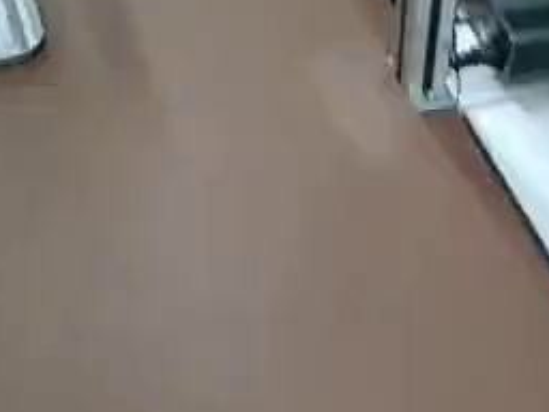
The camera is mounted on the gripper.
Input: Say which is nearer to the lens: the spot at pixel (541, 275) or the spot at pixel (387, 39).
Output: the spot at pixel (541, 275)
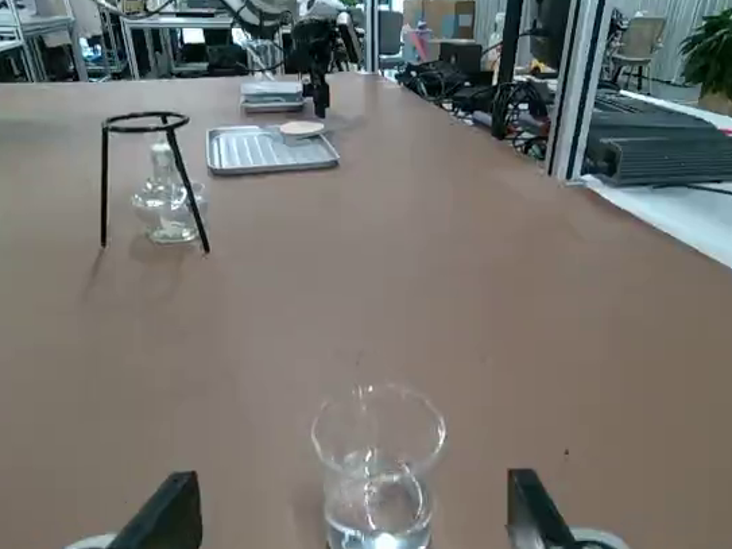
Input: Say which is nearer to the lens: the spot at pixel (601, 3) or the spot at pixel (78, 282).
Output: the spot at pixel (78, 282)
